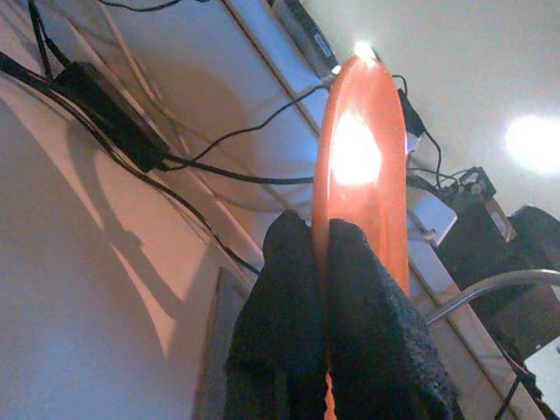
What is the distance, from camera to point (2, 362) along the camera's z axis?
0.452 ft

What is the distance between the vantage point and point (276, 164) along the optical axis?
0.461 m

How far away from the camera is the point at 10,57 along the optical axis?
0.276 metres

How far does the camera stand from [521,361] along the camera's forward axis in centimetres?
53.7

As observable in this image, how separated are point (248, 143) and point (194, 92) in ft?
0.290

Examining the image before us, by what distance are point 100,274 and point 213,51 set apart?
1.002 ft

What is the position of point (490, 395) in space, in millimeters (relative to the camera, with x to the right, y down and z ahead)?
(320, 278, 555)

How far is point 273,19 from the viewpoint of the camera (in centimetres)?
40.2

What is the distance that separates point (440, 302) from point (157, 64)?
1.615 ft

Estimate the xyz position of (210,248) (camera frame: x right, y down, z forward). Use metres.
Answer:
(-0.092, 0.041, 0.442)

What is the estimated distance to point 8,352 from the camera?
0.142 metres

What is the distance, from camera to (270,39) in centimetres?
40.6

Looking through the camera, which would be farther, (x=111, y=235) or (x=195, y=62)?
(x=195, y=62)

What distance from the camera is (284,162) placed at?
460 mm

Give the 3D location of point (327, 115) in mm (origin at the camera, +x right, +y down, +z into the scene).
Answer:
(12, -28, 98)

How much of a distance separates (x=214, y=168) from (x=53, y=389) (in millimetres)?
298

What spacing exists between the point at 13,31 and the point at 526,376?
0.775 metres

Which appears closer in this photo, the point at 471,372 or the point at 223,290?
the point at 223,290

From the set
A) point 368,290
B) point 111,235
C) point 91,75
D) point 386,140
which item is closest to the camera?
point 368,290

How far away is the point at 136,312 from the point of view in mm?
231

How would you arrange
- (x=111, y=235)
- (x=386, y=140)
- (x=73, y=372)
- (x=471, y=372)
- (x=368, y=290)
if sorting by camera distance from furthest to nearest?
(x=471, y=372) > (x=111, y=235) > (x=386, y=140) > (x=73, y=372) > (x=368, y=290)

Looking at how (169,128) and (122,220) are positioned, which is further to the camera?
(169,128)
